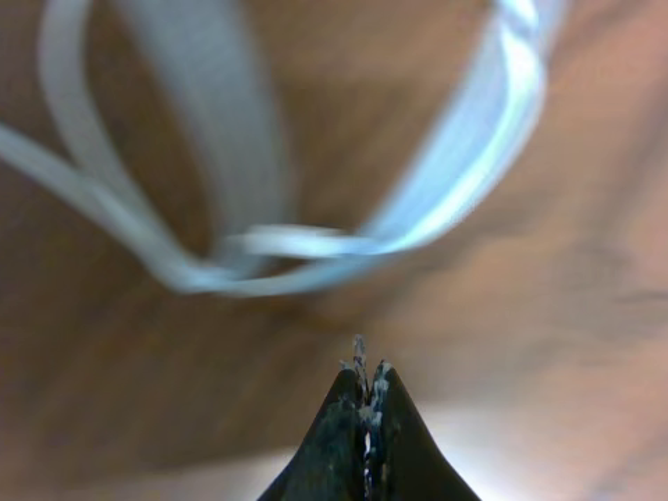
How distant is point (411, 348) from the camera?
0.393ft

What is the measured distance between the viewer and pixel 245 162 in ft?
0.388

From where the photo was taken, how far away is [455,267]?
0.400 ft

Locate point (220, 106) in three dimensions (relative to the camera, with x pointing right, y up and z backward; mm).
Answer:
(-29, 37, -118)

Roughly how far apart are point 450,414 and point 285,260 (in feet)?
0.197

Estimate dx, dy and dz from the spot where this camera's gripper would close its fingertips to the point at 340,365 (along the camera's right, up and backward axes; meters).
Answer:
(-0.003, 0.005, -0.023)

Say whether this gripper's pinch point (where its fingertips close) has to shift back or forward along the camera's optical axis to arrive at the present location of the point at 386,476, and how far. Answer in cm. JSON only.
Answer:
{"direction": "back", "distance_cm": 3.8}

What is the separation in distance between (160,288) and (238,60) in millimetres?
62

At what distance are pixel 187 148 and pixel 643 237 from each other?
0.428 feet

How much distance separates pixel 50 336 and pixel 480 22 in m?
0.140

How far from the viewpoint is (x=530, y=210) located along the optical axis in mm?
124

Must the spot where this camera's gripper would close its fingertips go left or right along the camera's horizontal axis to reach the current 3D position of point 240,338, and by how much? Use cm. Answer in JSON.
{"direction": "left", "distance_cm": 2.8}

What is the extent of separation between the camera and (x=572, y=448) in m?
0.122

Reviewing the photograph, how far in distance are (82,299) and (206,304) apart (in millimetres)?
30

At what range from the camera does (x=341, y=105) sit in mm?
121

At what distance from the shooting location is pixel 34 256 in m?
0.113

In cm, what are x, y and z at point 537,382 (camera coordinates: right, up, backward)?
(5.7, -3.7, -12.2)

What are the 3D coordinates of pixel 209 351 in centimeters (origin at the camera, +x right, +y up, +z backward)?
(-3.1, -2.5, -11.5)

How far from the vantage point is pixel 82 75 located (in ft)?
0.379

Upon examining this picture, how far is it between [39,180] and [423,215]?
0.097m

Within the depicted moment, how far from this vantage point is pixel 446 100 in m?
0.124

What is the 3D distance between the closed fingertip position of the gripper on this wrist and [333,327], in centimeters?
2.8
